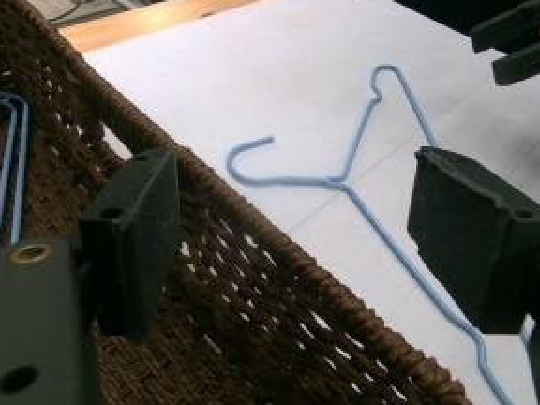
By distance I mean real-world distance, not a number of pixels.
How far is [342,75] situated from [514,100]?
0.678ft

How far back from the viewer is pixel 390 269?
0.294 meters

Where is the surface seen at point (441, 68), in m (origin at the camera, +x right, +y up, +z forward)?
(0.211, 0.165, 0.503)

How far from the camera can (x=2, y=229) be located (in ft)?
0.876

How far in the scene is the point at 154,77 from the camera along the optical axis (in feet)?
1.349

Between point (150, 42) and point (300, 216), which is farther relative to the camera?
point (150, 42)

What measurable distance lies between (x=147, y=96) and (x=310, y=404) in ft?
1.029

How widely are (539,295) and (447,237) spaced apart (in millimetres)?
24

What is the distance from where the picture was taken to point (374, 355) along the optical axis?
0.440 ft

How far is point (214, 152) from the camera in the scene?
13.79 inches

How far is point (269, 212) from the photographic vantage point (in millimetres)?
314

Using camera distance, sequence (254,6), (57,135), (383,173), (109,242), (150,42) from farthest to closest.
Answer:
(254,6), (150,42), (383,173), (57,135), (109,242)

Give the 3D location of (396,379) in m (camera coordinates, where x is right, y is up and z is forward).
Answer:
(0.041, -0.058, 0.130)

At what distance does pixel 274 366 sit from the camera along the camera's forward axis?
0.188 meters

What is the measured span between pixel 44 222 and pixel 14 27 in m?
0.132

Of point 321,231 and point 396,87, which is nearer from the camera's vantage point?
point 321,231

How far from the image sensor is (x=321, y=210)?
32.2 centimetres

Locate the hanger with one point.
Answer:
(344, 182)
